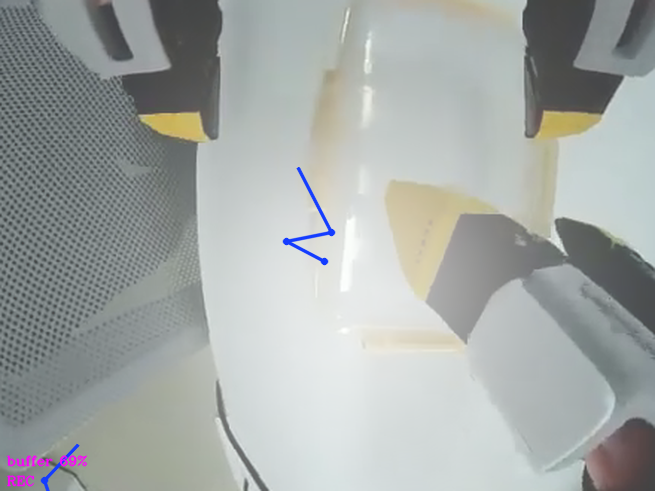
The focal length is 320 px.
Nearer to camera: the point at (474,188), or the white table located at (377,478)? The point at (474,188) is the nearer one.
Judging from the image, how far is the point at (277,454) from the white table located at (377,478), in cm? roughly 10 centimetres
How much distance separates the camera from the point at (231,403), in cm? That's 22 centimetres.
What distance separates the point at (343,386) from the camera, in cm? 22 centimetres.
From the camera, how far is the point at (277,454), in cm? I'd say 23 centimetres.
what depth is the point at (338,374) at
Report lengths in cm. 21 centimetres.
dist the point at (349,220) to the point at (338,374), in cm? I get 11 centimetres.
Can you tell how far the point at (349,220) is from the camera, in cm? About 20 centimetres.
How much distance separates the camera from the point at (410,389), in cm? 22 centimetres.
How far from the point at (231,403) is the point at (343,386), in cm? About 9 centimetres apart.
